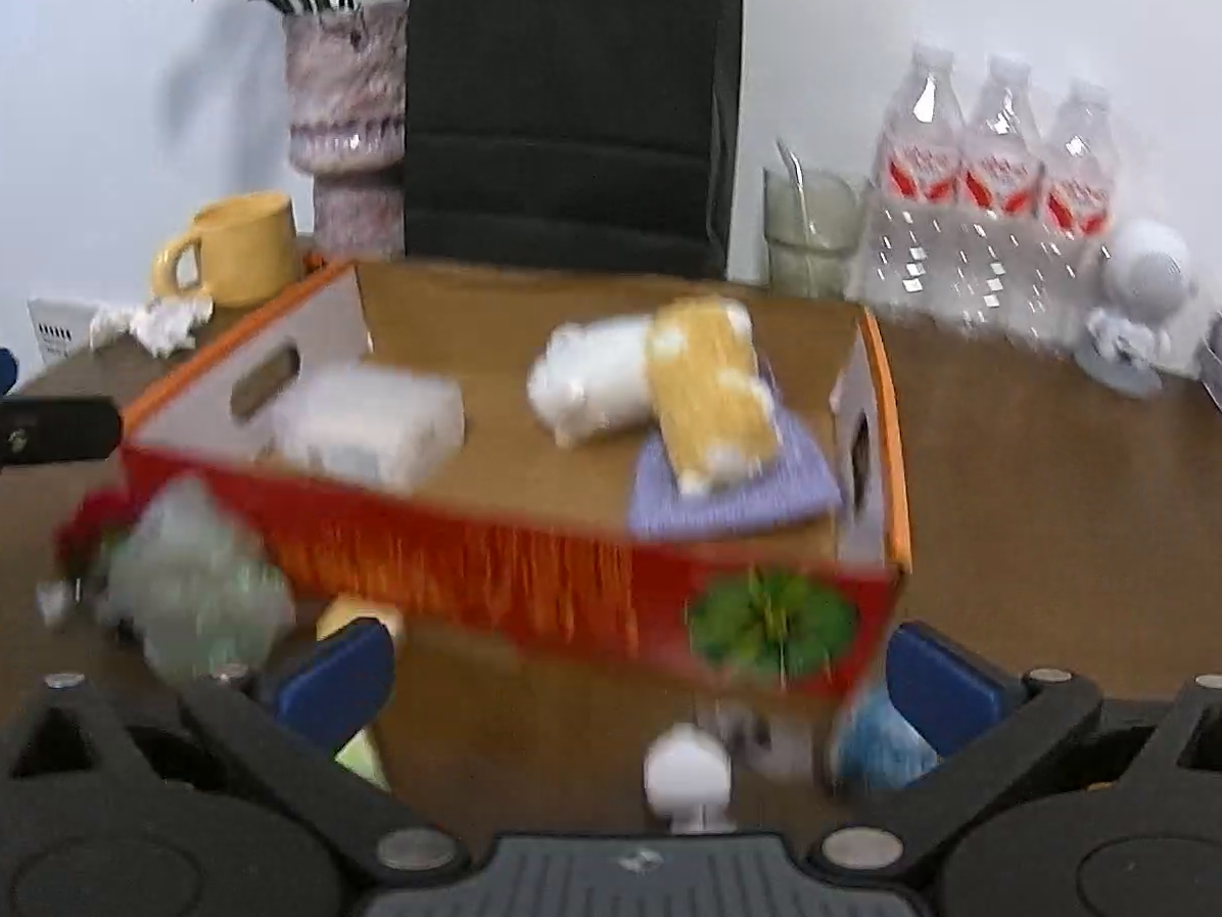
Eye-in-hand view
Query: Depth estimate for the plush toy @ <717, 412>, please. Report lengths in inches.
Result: Maybe 13.7 in.
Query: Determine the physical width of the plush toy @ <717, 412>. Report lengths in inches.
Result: 2.0 in or so.
